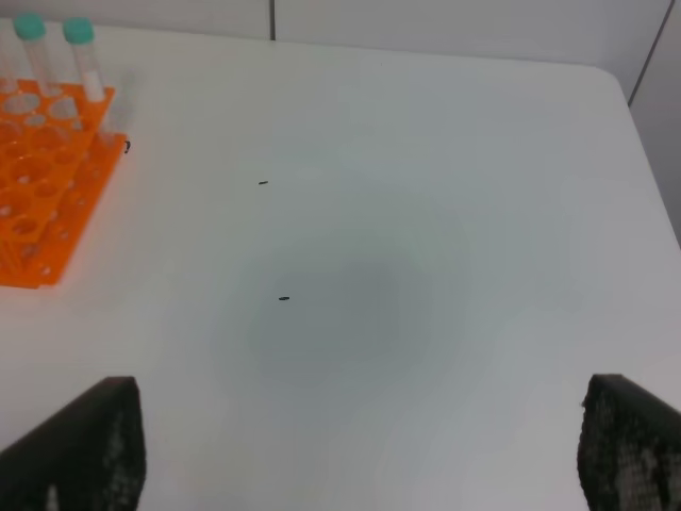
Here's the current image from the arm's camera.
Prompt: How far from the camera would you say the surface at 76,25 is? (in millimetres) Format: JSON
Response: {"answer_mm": 473}

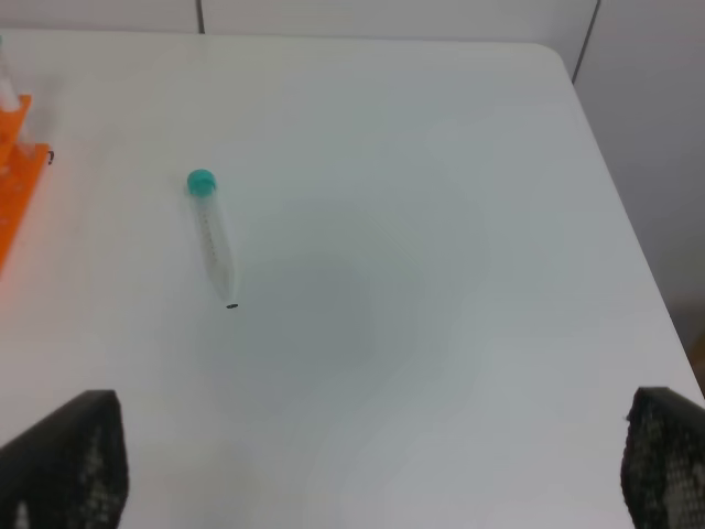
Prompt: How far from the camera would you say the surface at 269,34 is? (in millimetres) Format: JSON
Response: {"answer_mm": 618}

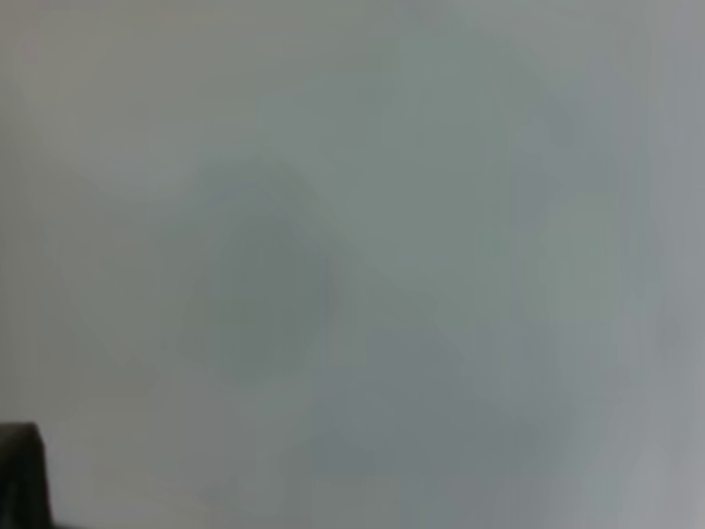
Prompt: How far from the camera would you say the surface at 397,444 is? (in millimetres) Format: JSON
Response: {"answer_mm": 329}

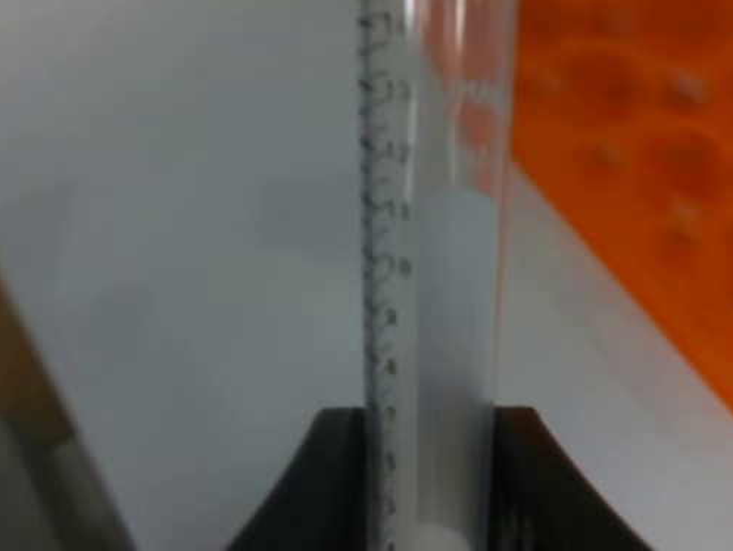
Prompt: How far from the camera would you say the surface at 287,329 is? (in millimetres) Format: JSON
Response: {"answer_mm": 369}

